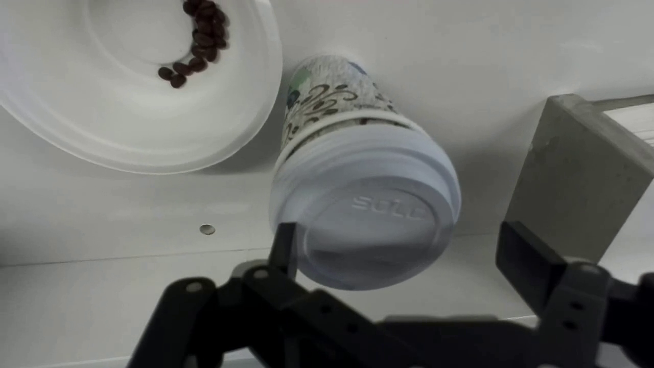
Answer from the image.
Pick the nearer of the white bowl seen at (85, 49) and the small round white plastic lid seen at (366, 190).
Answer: the small round white plastic lid
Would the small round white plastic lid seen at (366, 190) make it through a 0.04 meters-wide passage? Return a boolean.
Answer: false
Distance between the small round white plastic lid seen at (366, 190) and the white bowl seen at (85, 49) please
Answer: 0.20 meters
